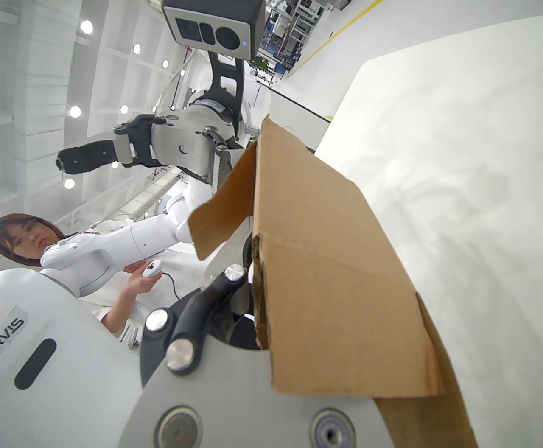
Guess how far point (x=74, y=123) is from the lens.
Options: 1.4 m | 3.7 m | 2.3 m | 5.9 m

3.7 m

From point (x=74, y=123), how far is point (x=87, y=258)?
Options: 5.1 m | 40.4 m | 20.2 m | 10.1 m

5.1 m

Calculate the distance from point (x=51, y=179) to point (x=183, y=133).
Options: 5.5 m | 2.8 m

5.5 m

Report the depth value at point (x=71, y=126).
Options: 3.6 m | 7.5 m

3.6 m

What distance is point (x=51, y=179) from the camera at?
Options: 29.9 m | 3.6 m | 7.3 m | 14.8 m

3.6 m

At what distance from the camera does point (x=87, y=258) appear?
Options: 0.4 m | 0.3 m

0.4 m

